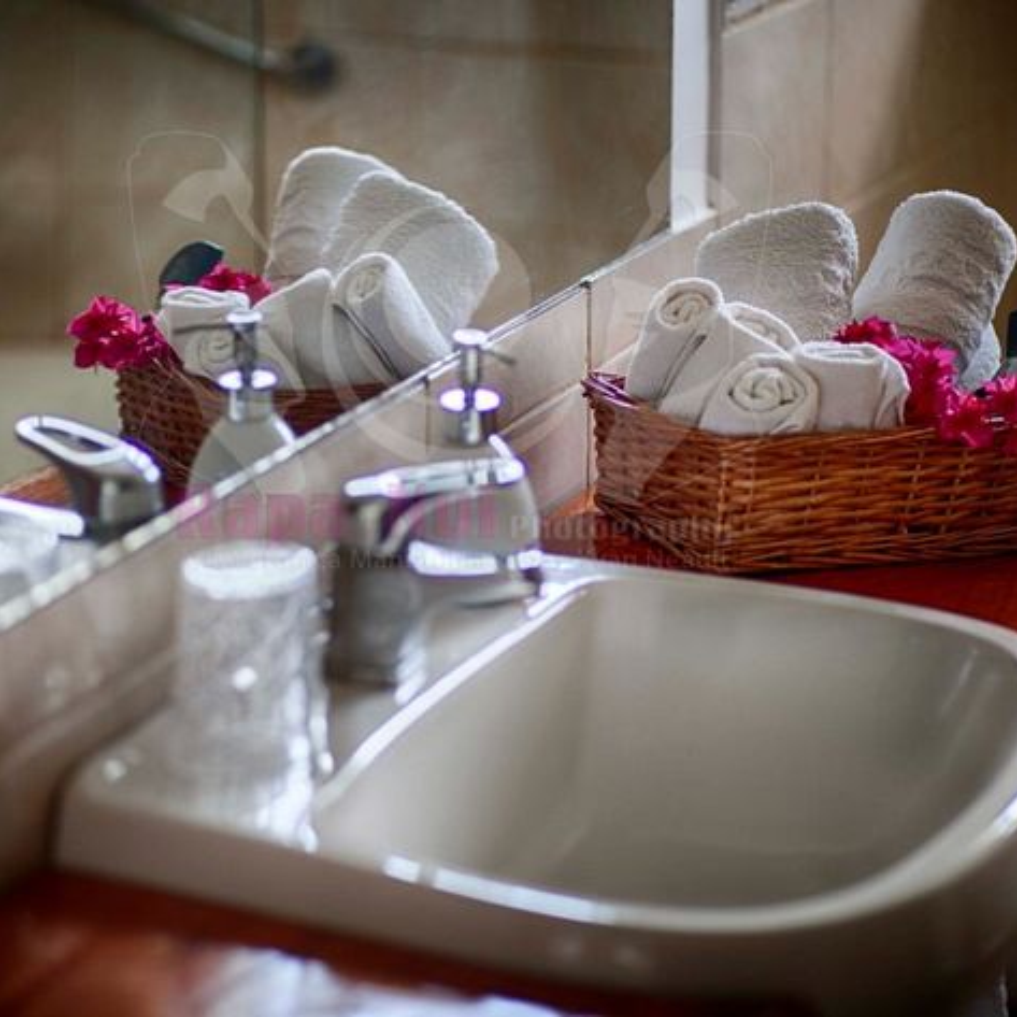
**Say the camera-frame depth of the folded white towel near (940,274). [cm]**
199.2 cm

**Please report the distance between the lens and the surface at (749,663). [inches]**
68.5 in

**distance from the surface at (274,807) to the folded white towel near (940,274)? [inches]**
27.7 in

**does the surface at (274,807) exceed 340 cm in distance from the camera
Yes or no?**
no

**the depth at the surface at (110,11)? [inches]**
60.5 in

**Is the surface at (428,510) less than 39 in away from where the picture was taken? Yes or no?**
no

